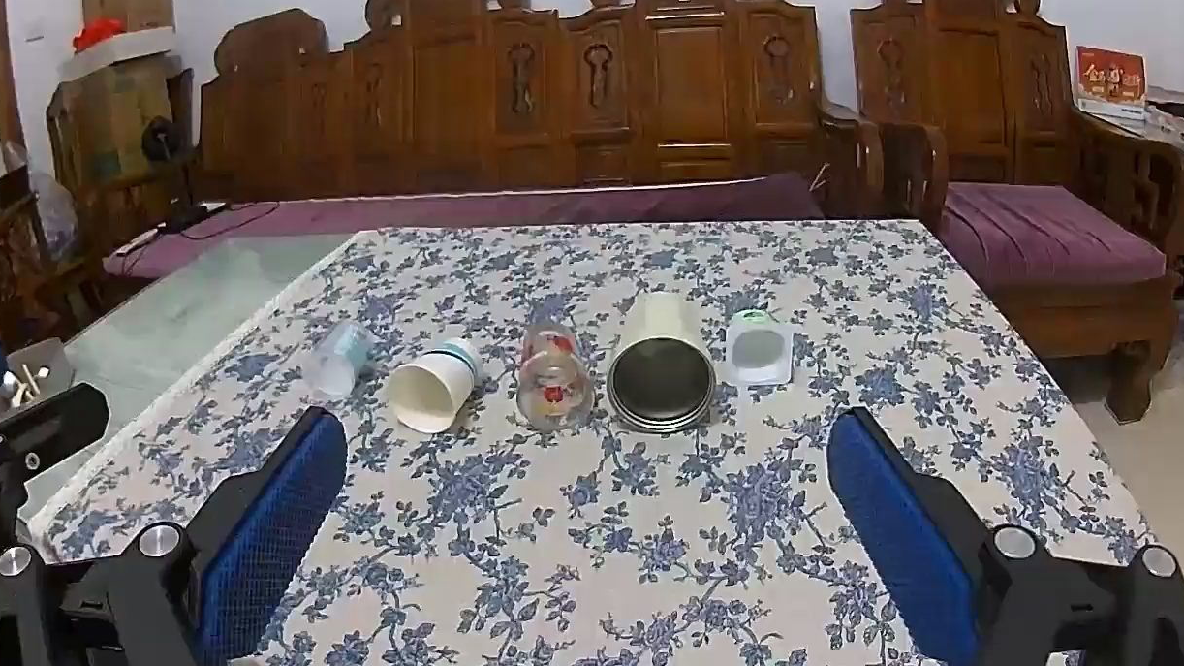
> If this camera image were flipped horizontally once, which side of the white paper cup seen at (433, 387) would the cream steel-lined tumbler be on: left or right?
left
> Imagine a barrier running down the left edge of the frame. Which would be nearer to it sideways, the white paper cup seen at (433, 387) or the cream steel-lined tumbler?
the white paper cup
